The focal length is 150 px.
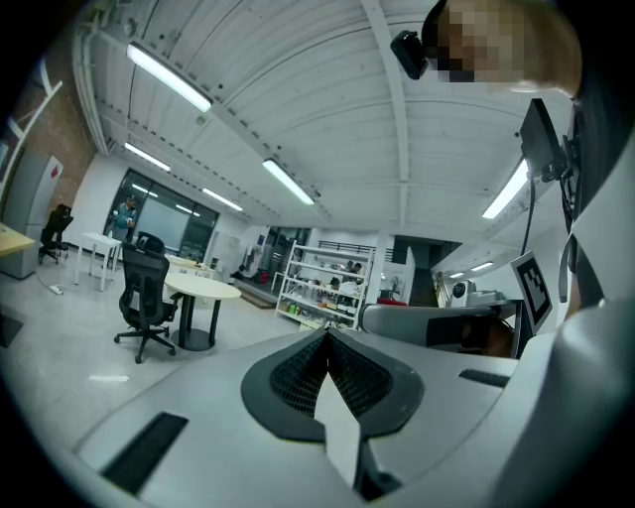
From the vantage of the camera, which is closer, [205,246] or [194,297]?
[194,297]

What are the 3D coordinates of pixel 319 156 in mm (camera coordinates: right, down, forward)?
(-47, -1498, 2061)

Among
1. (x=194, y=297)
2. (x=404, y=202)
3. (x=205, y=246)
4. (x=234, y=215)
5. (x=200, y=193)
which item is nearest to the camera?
(x=194, y=297)

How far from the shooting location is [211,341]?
151.5 cm

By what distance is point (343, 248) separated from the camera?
752.6cm

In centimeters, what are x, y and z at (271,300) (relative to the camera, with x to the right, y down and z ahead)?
(-162.9, 146.1, 449.3)

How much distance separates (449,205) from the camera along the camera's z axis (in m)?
2.23

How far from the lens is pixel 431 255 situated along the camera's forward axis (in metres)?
6.81

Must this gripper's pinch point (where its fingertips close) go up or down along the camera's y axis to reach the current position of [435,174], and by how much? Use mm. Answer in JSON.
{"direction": "up", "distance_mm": 1213}

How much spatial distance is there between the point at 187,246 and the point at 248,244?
2420 millimetres

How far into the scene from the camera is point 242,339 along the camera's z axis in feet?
6.35

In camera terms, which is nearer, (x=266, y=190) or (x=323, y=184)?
(x=323, y=184)

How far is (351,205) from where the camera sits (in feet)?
10.97

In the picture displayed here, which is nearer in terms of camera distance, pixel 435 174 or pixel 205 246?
pixel 435 174

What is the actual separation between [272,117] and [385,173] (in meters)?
1.78

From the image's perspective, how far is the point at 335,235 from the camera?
25.399 feet

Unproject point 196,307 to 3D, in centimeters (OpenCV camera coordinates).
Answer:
(-249.5, 105.4, 237.2)

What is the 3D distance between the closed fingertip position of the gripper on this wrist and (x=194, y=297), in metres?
2.38

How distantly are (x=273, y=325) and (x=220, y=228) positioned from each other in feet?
14.17

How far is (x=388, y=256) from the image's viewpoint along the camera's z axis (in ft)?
26.04

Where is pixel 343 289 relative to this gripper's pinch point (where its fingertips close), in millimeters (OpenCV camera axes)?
(425, 682, 2952)

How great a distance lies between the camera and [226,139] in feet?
6.15

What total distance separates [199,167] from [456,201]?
5377 millimetres

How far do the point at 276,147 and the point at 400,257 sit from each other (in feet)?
25.74

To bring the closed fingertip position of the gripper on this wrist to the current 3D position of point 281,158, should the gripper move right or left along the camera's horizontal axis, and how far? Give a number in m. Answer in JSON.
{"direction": "left", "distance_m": 0.710}

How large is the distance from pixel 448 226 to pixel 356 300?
2.77m

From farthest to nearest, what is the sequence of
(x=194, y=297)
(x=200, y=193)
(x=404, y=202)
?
(x=200, y=193) → (x=404, y=202) → (x=194, y=297)
